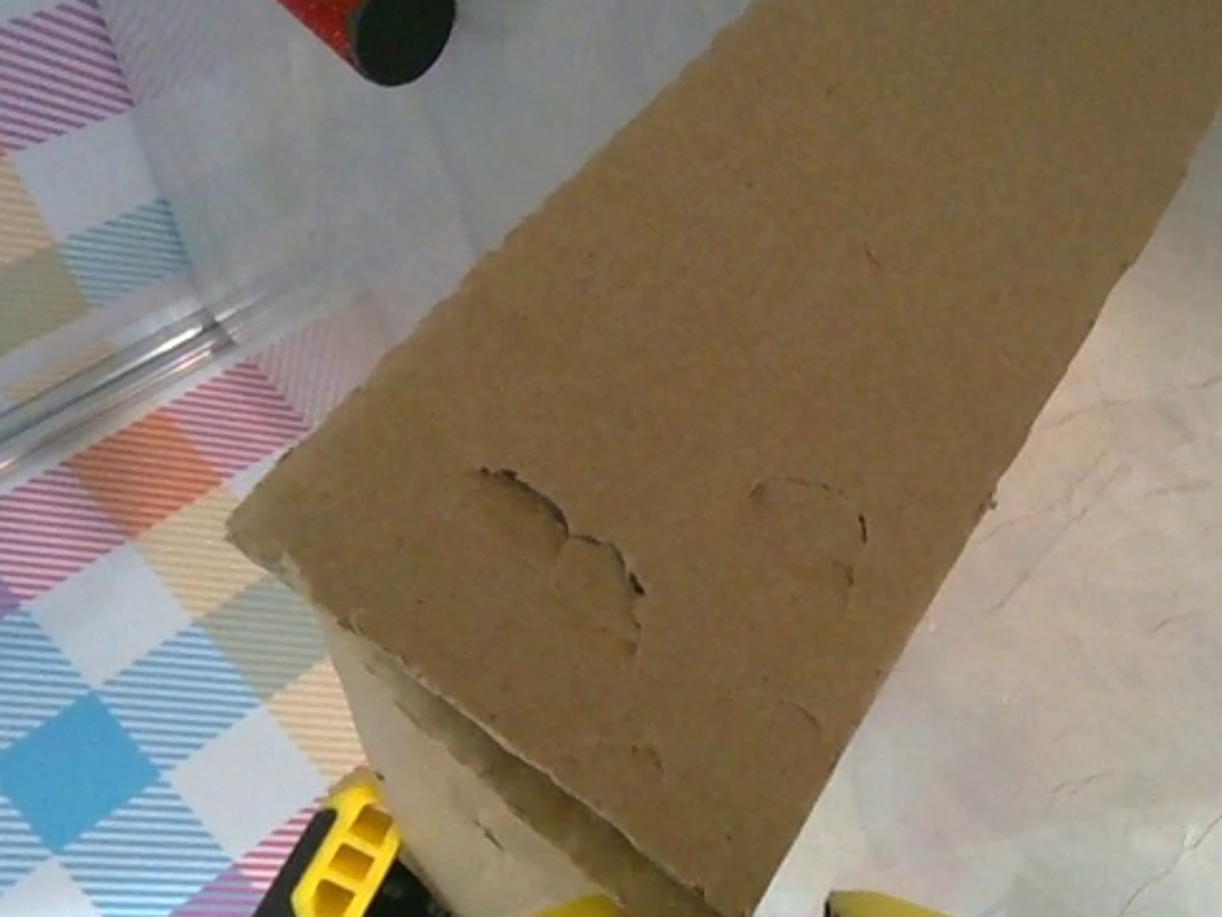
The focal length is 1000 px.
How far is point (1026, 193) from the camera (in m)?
0.111
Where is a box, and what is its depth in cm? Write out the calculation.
Location: (753, 387)
Edges: (528, 220), (994, 494)
Size in pixels = √((994 - 528)² + (494 - 220)²) = 541 px
Real size ≈ 5.3 cm
Distance from the camera = focal length × real size / size in pixels = 1000 × 5.3 / 541 = 9.8 cm
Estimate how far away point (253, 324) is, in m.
0.739
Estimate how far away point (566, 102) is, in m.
0.292
